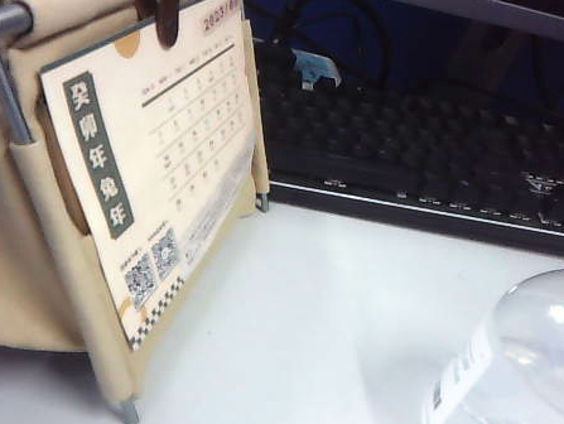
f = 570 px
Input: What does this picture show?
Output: A desk calendar in a beige stand sits on a white surface, with a black keyboard behind it and part of a clear plastic object at the lower right.
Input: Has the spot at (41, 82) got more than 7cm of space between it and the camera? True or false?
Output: True.
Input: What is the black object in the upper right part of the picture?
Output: A computer keyboard
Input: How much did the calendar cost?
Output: The photo doesn't show the calendar's price, so I can't tell.
